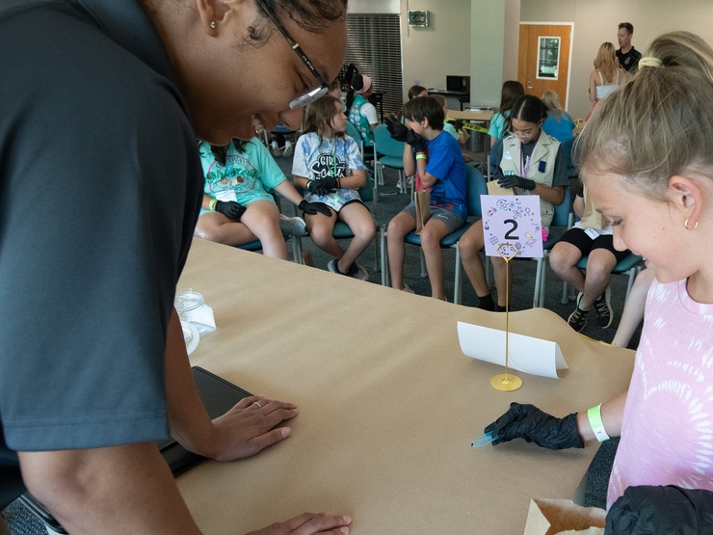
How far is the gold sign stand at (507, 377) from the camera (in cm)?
112.7
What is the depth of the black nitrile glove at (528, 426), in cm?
94.1
